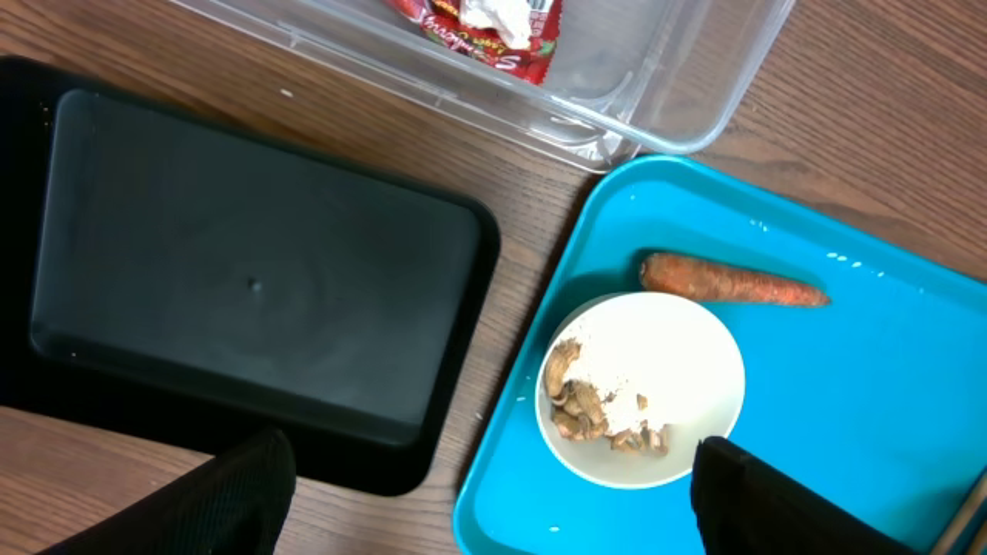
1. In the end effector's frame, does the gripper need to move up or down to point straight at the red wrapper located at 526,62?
up
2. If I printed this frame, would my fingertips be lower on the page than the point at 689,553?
no
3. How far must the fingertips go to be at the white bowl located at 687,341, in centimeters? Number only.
23.3
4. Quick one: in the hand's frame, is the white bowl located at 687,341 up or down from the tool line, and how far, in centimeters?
down 9.2
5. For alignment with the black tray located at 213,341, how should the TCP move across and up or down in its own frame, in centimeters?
left 17.7, down 10.1
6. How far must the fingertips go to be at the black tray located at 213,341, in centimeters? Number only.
28.0
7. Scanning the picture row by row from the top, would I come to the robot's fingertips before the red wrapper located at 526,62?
no
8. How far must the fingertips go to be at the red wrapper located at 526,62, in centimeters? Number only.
21.5
